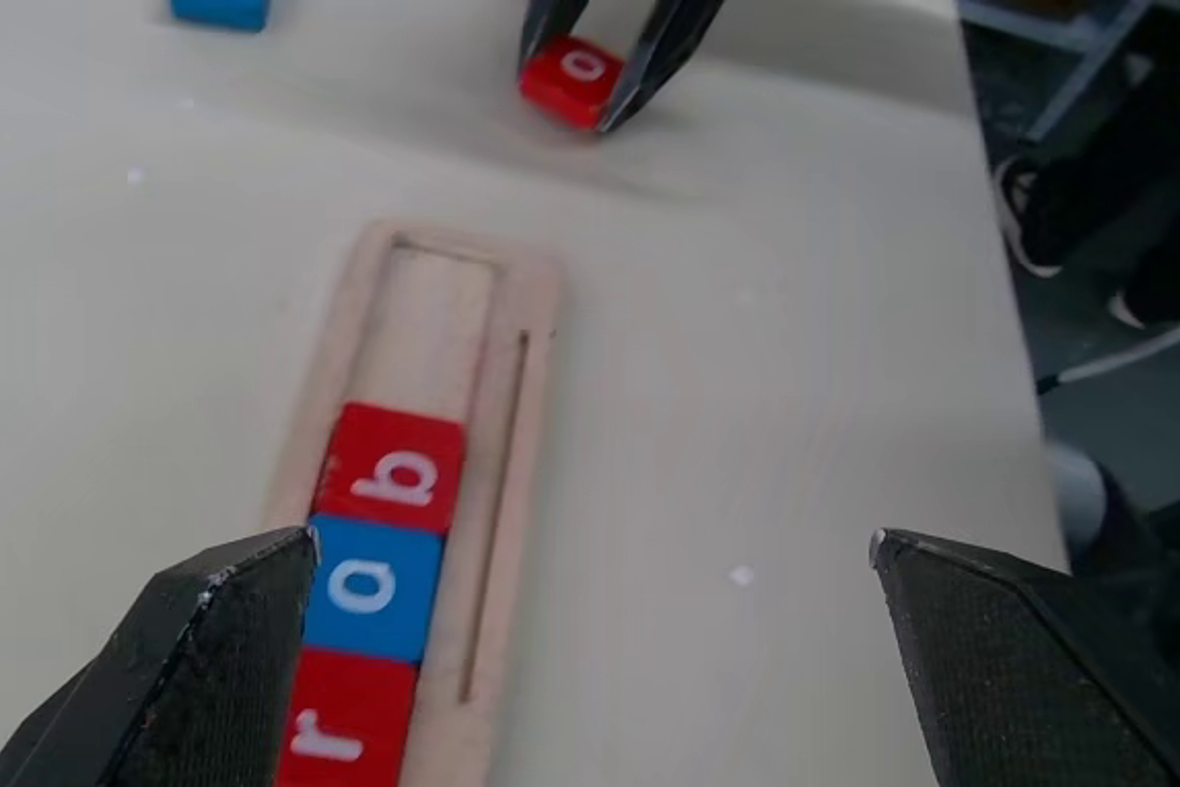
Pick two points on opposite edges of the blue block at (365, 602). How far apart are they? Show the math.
Real span ≈ 2.9 cm
Edges: (357, 652), (379, 524)
Apparent span = √((379 - 357)² + (652 - 524)²) = 130 px
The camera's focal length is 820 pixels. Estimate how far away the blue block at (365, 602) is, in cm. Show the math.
Distance = focal length × real span / apparent span = 820 × 2.9 / 130 = 18.3 cm
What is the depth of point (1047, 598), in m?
0.07
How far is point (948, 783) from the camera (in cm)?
8.6
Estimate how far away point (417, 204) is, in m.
0.24
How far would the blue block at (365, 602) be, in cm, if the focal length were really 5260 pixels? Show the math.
Distance = focal length × real span / apparent span = 5260 × 2.9 / 130 = 117.3 cm
